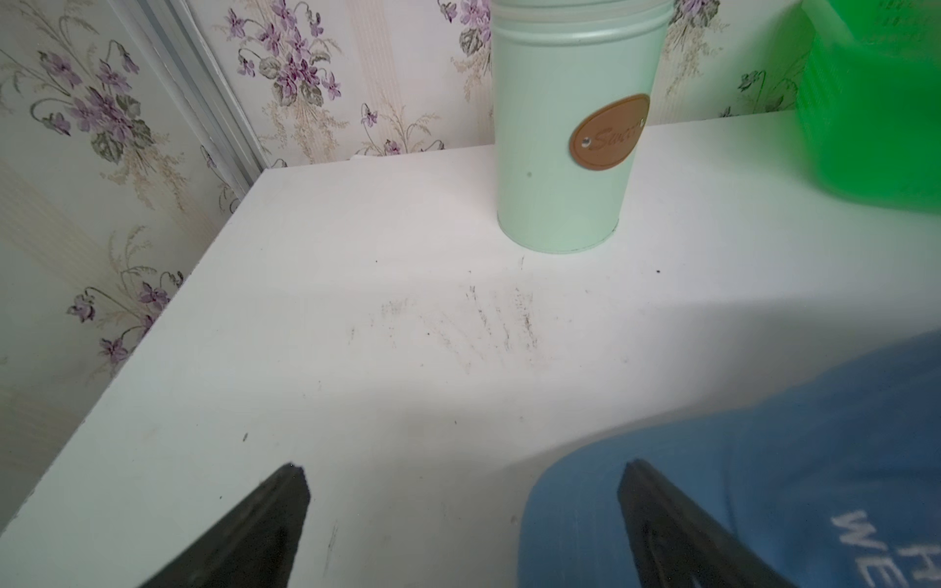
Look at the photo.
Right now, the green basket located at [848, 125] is 35.7 centimetres from the gripper tips.
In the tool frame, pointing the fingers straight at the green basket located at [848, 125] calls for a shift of 28.2 centimetres to the right and 8.0 centimetres up.
